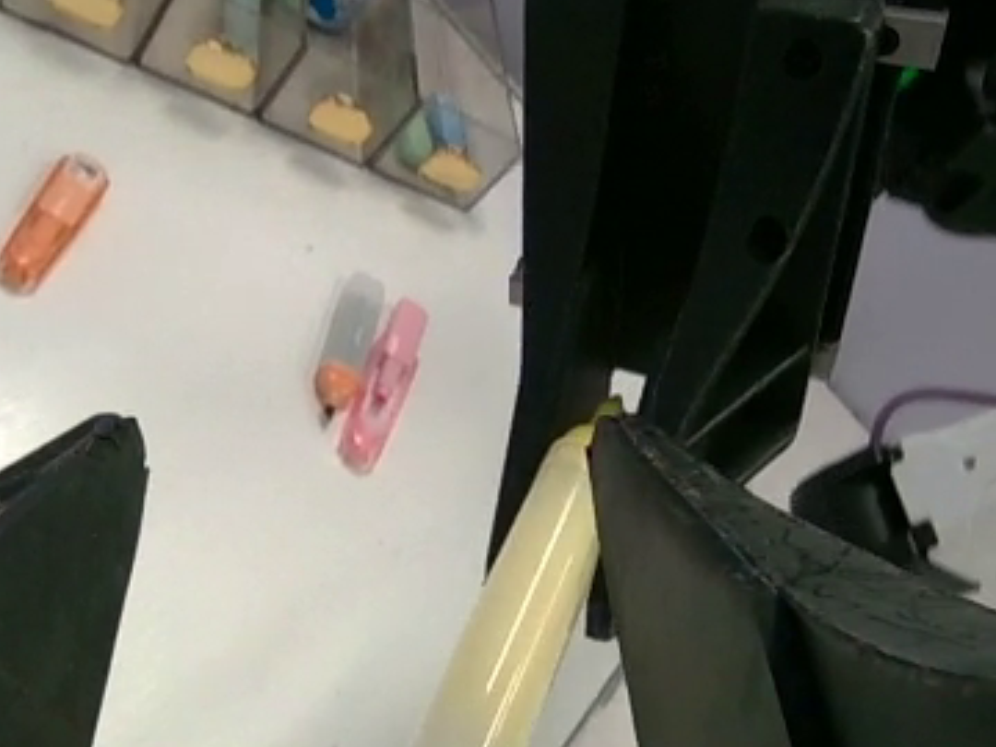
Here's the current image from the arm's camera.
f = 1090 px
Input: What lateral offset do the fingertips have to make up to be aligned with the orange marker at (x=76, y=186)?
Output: left: 15.1 centimetres
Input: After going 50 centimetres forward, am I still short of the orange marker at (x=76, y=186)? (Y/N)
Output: N
